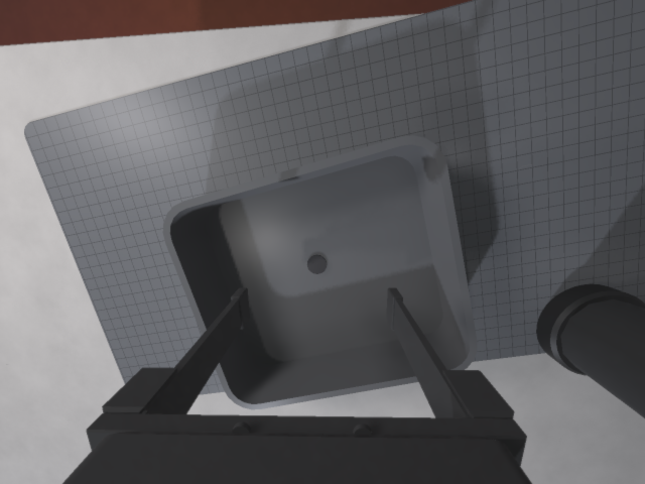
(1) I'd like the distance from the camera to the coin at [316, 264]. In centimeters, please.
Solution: ~24.7 centimeters
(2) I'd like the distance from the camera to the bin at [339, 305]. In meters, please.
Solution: ~0.256 meters
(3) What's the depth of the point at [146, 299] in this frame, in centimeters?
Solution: ~27.5 centimeters
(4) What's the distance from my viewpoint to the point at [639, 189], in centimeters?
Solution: ~21.7 centimeters
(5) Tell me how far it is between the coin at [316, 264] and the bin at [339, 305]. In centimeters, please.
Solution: ~5.1 centimeters
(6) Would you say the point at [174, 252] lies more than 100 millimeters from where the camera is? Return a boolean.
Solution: true
